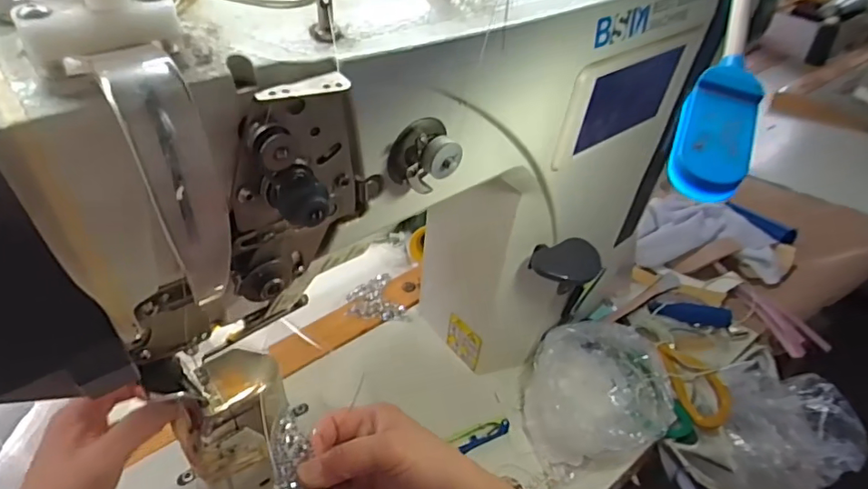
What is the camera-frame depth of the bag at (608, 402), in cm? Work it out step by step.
Edges: (523, 393), (673, 393)
Real size across the view ≈ 15.0 cm
Apparent size = 673 - 523 = 150 px
Focal length ≈ 540 px
Depth = focal length * real size / apparent size = 540 * 15.0 / 150 = 54.0 cm
